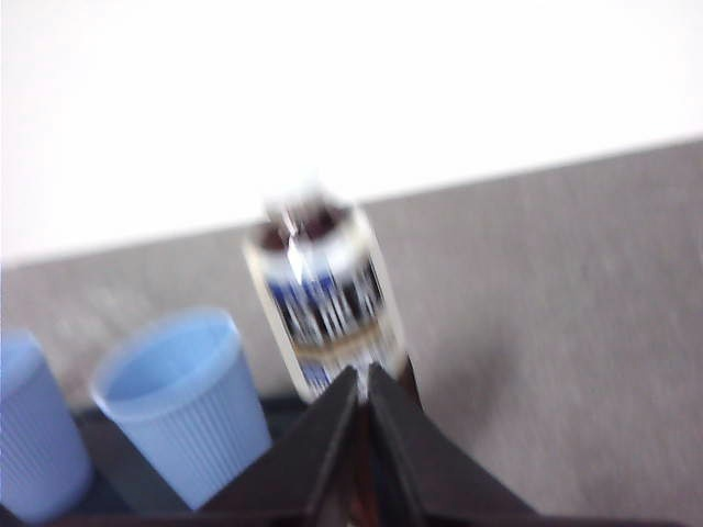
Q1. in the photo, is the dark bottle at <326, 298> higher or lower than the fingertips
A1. higher

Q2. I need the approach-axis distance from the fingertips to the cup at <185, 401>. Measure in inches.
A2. 4.2 in

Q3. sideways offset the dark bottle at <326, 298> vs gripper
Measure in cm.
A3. 1.5 cm left

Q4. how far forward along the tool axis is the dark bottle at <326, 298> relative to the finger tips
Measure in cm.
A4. 8.4 cm

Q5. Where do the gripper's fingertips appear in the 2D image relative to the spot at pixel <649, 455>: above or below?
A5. above

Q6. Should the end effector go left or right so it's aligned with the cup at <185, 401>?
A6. left

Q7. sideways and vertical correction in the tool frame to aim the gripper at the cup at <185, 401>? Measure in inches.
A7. 3.6 in left, then 3.4 in down

